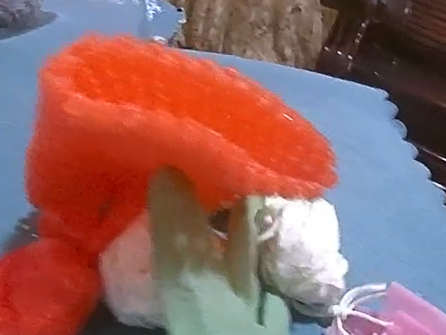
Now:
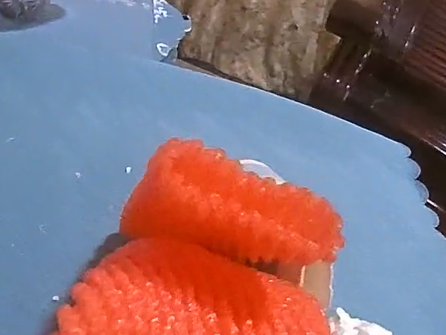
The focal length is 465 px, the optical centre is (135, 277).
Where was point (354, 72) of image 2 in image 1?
[354, 43]
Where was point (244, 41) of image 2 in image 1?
[252, 29]
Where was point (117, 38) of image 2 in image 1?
[104, 32]
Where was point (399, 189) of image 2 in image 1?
[375, 129]
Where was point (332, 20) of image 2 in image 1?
out of view
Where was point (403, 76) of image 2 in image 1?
[408, 42]
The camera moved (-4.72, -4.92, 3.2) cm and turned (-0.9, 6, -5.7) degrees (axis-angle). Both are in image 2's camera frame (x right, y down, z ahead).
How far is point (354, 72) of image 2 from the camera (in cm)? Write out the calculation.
In image 1: (354, 43)
Lens distortion: too large to triangulate
Estimated depth ≈ 112.4 cm
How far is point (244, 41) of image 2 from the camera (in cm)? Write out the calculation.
In image 1: (252, 29)
Lens distortion: too large to triangulate
Estimated depth ≈ 196.8 cm
